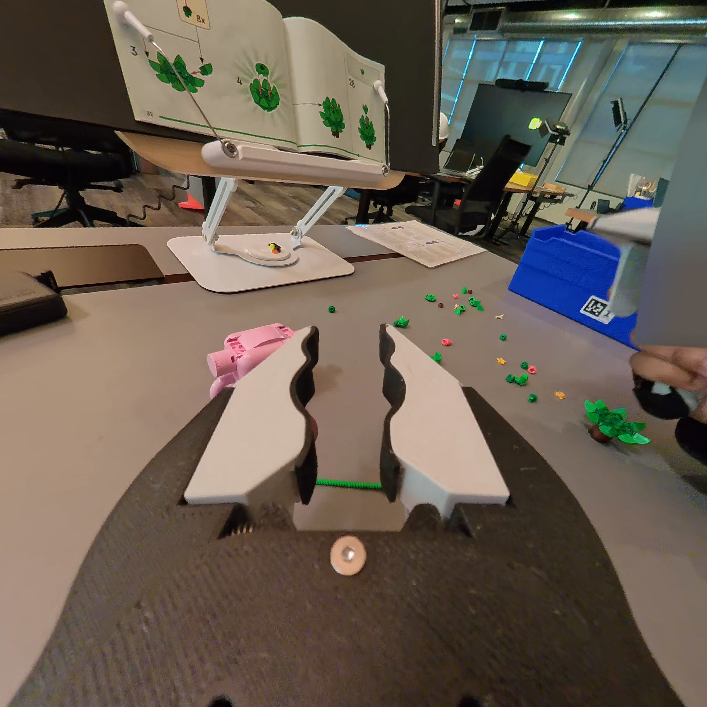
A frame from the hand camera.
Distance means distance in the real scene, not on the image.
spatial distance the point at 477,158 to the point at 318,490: 5074 mm.
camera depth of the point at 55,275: 295 mm.
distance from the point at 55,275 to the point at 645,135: 7695 mm.
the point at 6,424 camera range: 174 mm.
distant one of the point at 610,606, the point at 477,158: The point at 477,158.
